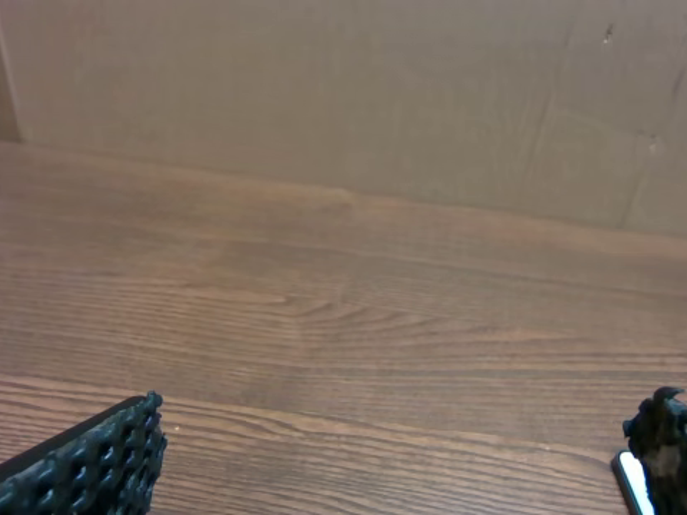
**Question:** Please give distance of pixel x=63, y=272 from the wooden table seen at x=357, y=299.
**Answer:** Approx. 253 millimetres.

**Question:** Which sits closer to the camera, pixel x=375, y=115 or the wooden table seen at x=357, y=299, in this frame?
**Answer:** The wooden table seen at x=357, y=299.

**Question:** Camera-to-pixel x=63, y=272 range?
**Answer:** Approx. 419 millimetres.

